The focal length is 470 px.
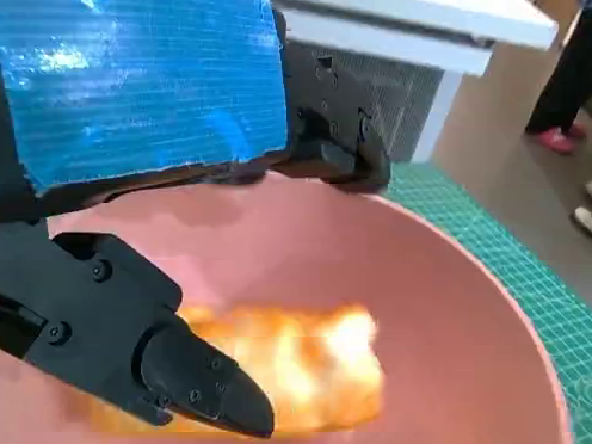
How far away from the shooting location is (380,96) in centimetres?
110.4

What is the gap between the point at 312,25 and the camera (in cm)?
93.0

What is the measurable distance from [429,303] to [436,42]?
83.7 centimetres

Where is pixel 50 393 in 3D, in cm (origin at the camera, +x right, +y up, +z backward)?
(-8.2, -5.7, -15.3)

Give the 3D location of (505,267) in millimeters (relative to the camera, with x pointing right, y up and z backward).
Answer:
(157, -34, -351)

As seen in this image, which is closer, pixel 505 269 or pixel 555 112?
pixel 505 269

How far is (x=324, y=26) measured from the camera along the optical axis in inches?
36.62

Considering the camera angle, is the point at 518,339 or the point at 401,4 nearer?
the point at 518,339

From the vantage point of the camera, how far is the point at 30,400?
0.472ft

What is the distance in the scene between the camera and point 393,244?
23.1 cm

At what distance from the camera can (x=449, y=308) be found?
0.214 meters

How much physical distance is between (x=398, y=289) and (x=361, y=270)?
0.069 feet

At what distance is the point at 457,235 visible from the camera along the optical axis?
0.373 meters

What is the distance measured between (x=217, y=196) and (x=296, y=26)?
2.622 ft

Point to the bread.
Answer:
(291,370)

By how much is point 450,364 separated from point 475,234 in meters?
0.195

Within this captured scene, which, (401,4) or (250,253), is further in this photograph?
(401,4)

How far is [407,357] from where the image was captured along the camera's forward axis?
222 millimetres
